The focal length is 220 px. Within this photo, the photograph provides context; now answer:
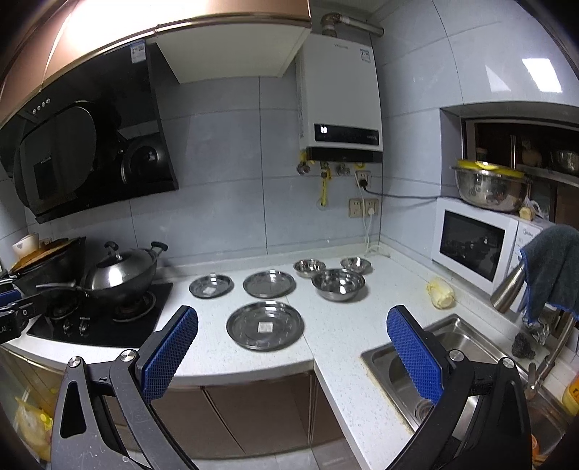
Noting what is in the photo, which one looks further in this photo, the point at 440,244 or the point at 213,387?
the point at 440,244

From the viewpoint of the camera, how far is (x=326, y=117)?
683mm

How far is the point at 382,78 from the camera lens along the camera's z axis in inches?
30.22

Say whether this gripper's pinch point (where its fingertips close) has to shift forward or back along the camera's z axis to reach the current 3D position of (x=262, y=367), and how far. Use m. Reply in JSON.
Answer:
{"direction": "forward", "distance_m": 0.300}

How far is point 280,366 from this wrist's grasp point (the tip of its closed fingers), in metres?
0.389

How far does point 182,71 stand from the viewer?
1.732 ft

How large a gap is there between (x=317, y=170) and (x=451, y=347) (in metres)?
0.807

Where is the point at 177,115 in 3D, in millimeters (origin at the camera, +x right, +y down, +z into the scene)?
(-439, -495, 671)

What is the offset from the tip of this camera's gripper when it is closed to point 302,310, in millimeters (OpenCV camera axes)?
(34, 160, 501)

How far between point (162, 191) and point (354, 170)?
777 mm

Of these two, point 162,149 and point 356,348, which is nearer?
point 356,348

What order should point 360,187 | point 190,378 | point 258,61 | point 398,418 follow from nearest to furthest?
point 398,418 < point 190,378 < point 258,61 < point 360,187

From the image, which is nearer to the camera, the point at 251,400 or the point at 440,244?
the point at 251,400

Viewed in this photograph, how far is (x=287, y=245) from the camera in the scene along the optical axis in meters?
0.948

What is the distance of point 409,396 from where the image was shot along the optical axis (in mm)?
334

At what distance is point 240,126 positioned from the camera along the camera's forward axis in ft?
2.472

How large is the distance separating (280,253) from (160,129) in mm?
673

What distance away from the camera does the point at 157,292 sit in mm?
715

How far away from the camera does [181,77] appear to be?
0.570 metres

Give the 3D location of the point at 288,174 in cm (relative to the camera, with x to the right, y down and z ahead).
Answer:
(-0.8, -27.8, 85.7)

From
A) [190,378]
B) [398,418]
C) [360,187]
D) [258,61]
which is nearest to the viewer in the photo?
[398,418]

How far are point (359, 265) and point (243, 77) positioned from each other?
902 millimetres

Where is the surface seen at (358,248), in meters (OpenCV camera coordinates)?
(0.323, 0.025, 1.024)

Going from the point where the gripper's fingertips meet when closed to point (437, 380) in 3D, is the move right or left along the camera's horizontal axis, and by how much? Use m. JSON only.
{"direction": "right", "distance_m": 0.052}

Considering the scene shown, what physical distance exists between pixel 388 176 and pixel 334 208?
30.6 centimetres

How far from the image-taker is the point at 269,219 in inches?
35.19

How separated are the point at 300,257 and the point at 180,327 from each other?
87.1cm
